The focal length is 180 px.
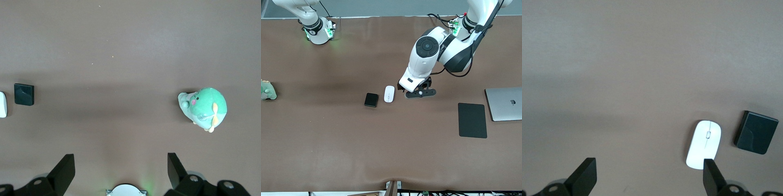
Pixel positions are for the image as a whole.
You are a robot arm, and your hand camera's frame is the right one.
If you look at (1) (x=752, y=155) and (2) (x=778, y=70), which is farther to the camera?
(1) (x=752, y=155)

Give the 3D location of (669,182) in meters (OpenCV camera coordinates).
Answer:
(0.039, 0.194, 0.414)

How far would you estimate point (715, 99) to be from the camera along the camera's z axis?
0.383 m

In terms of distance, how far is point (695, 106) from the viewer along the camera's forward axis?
38.5cm

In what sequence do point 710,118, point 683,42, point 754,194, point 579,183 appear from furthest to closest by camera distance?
point 754,194 > point 710,118 > point 683,42 > point 579,183

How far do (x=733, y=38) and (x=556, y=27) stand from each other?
35.2 cm

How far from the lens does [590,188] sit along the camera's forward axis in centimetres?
14.2

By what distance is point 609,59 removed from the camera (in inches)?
14.66

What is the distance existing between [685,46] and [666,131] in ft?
0.594

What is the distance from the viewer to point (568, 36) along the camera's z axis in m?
0.366

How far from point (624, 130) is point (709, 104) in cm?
19.0

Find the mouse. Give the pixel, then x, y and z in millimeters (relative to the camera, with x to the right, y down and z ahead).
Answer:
[704, 143], at (108, 93, 372)

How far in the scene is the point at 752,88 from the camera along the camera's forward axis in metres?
0.378

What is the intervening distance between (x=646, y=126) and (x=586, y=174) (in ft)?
0.864

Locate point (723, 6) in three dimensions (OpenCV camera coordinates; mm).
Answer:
(140, -180, 353)

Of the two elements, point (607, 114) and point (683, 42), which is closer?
point (683, 42)

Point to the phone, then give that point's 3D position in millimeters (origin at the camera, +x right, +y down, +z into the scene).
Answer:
(756, 132), at (224, 74, 379)

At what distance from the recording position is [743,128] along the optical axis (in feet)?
1.239

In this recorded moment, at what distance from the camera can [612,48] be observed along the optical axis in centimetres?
36.9
